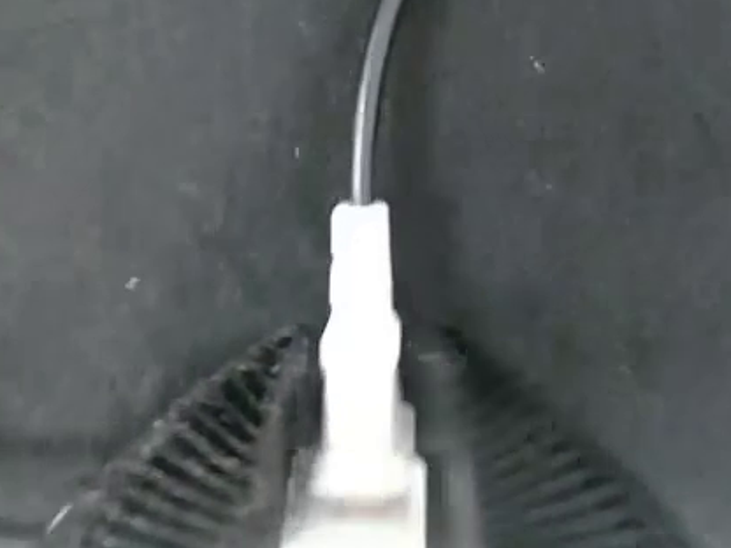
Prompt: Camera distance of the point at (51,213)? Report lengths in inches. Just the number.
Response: 4.7

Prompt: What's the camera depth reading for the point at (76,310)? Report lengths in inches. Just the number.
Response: 4.9

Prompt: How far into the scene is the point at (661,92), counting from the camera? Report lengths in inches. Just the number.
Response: 4.4

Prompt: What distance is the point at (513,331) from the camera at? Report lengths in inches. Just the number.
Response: 5.0

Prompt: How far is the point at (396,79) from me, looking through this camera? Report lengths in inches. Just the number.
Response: 4.5

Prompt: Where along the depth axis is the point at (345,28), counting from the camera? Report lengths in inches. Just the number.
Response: 4.3

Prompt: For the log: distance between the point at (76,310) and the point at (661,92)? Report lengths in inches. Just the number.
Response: 3.7

